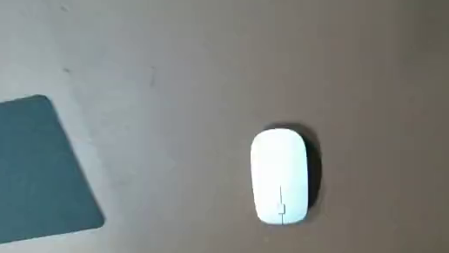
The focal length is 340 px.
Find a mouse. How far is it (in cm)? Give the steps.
Location: (280, 175)
Edges: (251, 176), (308, 176)
Apparent span = 308 - 251 = 57 px
Real span ≈ 6.1 cm
Depth = focal length * real span / apparent span = 340 * 6.1 / 57 = 36.4 cm
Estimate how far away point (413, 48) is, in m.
0.33
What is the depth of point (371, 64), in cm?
33.4
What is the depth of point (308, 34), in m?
0.33
